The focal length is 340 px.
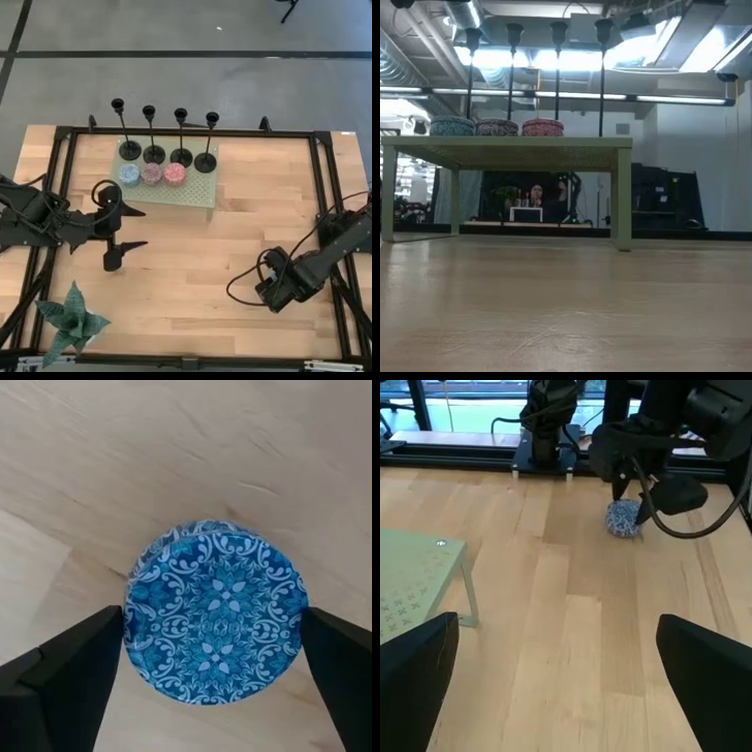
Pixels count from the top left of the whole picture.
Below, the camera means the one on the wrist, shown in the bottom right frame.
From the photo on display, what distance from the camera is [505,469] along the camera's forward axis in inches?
26.75

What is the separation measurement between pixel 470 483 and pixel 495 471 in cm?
6.4

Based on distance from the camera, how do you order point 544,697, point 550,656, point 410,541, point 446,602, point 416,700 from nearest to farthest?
point 416,700
point 410,541
point 544,697
point 550,656
point 446,602

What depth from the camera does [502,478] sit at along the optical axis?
2.190 ft

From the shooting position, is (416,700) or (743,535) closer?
(416,700)

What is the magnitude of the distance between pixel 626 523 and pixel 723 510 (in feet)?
0.667

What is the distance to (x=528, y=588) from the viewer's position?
0.469 m

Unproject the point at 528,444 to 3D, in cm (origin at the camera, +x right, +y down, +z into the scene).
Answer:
(-8.3, -26.2, 71.7)

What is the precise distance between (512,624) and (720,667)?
36.2 centimetres

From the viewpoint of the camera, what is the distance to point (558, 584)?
47.7cm

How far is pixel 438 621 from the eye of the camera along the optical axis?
0.303ft

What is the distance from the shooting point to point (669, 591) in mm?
480

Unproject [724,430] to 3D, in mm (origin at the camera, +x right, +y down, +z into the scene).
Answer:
(160, -137, 361)

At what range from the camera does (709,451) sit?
38.5 cm

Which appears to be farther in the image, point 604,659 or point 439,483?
point 439,483

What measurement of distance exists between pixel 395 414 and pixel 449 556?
3.300m

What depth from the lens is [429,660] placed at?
80mm
